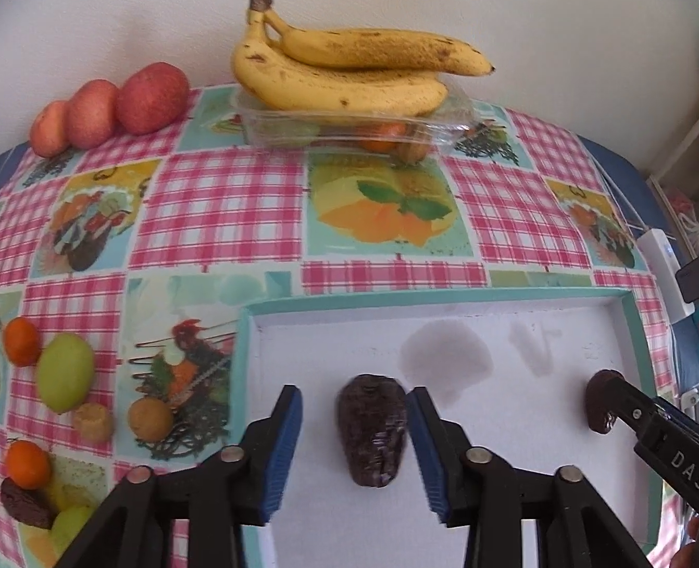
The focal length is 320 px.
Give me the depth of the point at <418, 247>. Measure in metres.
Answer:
The camera is 0.208 metres from the point at <418, 247>.
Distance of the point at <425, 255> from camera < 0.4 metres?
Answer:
Yes
